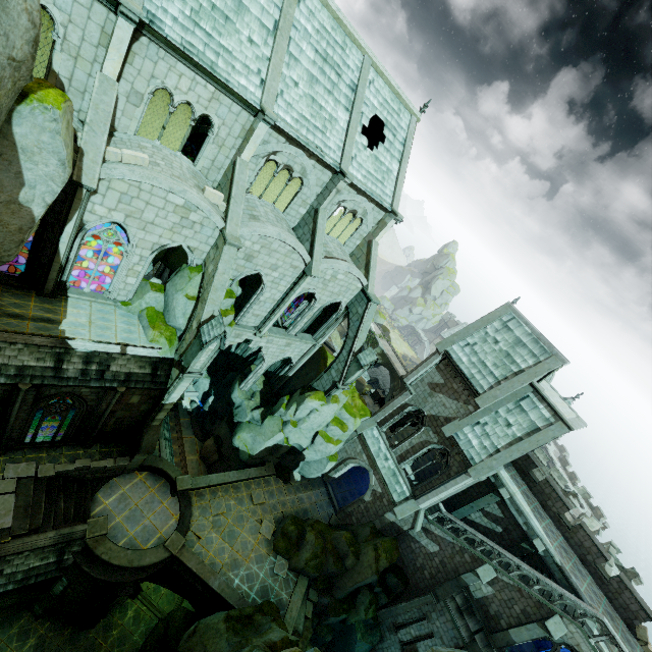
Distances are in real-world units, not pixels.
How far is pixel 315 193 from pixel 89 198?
12.2 metres

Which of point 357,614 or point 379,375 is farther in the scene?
point 379,375

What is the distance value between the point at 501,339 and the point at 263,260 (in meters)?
17.5

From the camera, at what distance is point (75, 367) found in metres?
14.8

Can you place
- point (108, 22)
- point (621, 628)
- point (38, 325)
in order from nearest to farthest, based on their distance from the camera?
point (108, 22) → point (38, 325) → point (621, 628)

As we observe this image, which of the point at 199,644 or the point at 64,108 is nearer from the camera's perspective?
the point at 64,108

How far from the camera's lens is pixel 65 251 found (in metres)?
13.8

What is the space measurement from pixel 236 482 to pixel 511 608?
1954cm

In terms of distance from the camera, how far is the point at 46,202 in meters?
9.24

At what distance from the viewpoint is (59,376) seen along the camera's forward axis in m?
14.5

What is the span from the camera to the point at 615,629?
64.6 ft

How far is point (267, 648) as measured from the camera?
14.8 meters

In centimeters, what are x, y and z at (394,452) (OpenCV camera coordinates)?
(558, 1030, 2647)

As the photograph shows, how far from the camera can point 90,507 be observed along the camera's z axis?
59.2 ft

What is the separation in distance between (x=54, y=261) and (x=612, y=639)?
32.6m

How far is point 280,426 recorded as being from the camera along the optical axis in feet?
84.1

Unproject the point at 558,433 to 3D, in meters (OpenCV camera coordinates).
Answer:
(14.91, 6.88, 20.88)

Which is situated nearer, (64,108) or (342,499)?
(64,108)

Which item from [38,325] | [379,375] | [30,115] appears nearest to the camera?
[30,115]

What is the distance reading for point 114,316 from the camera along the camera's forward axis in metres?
16.6

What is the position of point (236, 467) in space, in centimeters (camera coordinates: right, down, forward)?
(-791, 1252, 2892)

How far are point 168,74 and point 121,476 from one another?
71.2 feet

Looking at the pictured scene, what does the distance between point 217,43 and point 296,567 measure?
3033cm
